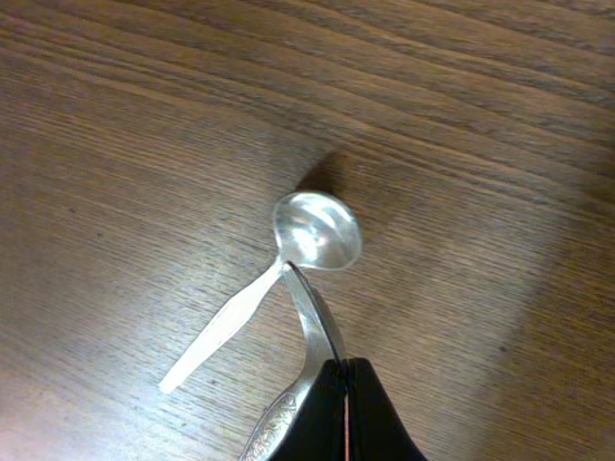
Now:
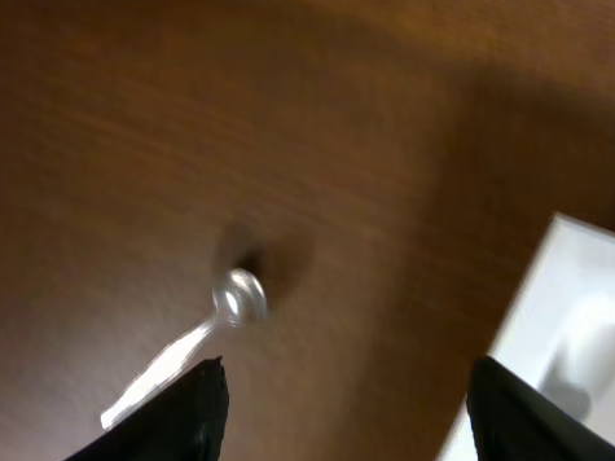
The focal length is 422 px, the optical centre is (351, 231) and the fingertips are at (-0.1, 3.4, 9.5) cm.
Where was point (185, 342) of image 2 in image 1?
[245, 294]
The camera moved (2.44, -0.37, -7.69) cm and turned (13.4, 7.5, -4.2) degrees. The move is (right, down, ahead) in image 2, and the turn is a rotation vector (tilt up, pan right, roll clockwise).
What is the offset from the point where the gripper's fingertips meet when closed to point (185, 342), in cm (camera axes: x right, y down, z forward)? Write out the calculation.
Match in image 1: (245, 294)
Lens distortion: small
Without the rotation = (245, 294) rotated by (-13.4, -7.5, 4.2) degrees = (166, 395)
Disparity in y = 395 - 342 = 53 px
Pixels from centre = 395 - 231 = 164 px
Depth = (focal length · move down - pixels from centre · move ahead) / disparity = (422 · (-0.37) - 164 · (-7.69)) / 53 = (-156.14 - (-1261.16)) / 53 = 1105.02 / 53 = 20.8 cm
Right of the camera = (x - centre x) · depth / focal length = (185 - 351) · 20.8 / 422 = -8.2 cm
Down from the camera = (y - centre y) · depth / focal length = (342 - 231) · 20.8 / 422 = 5.5 cm
Offset = (right, down, depth) - fingertips = (-8.2, 5.5, 20.8) - (-0.1, 3.4, 9.5) = (-8.1, 2.1, 11.3) cm
Between the fingers? no
